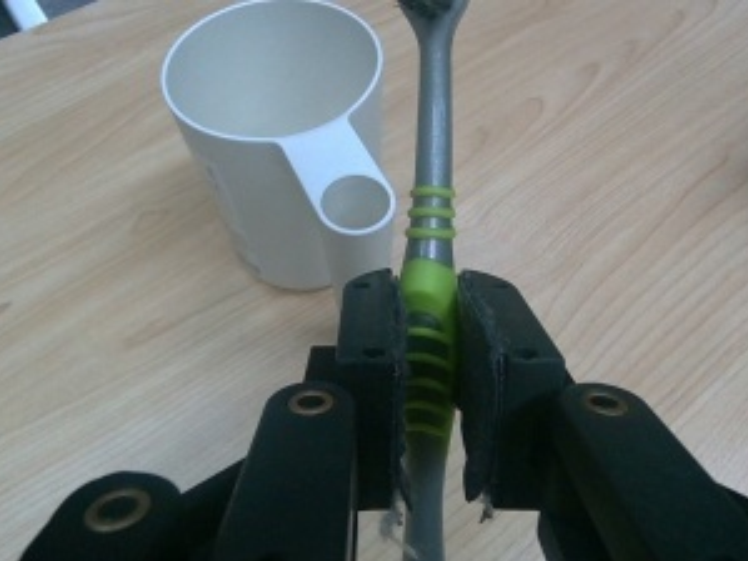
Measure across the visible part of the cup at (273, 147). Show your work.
Actual size ~ 6.3 cm
Endpoints: (194, 154), (378, 138)
Apparent size = sqrt((378 - 194)**2 + (154 - 138)**2) = 185 px
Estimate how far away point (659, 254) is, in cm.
26.2
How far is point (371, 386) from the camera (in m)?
0.078
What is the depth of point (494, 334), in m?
0.084
